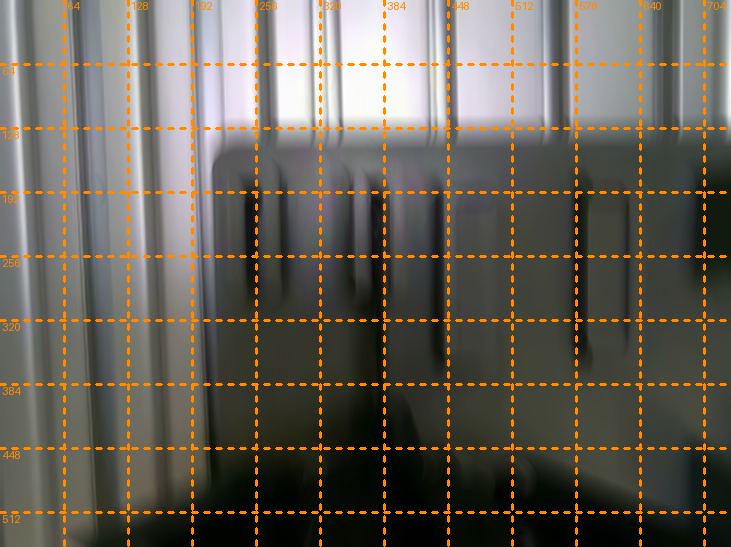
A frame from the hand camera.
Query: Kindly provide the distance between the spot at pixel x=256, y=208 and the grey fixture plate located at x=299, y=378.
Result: 5.9 centimeters
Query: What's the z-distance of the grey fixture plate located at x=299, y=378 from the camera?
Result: 17.5 centimeters
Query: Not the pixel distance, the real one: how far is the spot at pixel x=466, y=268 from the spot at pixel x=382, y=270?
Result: 3.0 centimeters
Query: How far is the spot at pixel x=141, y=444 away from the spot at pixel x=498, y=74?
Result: 17.7 centimeters
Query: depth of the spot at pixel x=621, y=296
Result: 17.4 centimeters
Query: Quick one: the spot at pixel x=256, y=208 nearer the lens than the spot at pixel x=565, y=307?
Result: yes
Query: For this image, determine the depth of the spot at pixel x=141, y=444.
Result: 17.9 centimeters
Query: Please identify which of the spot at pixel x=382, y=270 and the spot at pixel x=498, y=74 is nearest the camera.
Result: the spot at pixel x=382, y=270
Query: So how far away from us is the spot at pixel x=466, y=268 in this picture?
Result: 16.9 centimeters
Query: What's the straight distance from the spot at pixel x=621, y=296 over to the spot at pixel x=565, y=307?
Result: 1.7 centimeters
